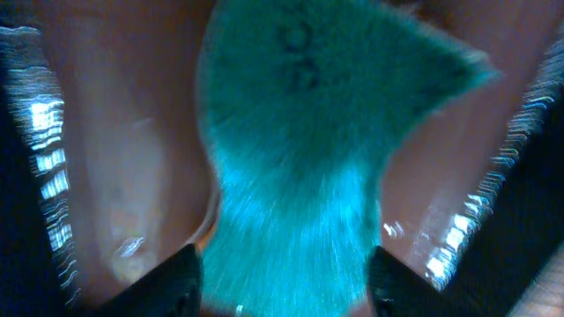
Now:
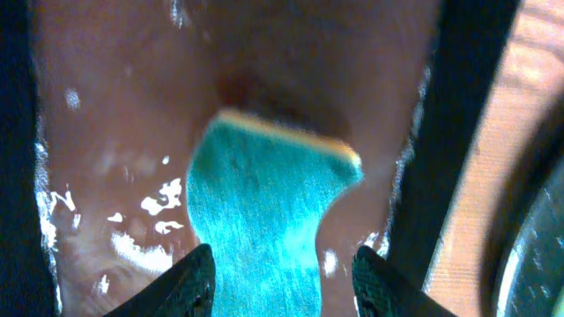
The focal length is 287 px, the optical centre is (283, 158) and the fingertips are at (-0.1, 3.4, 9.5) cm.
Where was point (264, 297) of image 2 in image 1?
[303, 252]
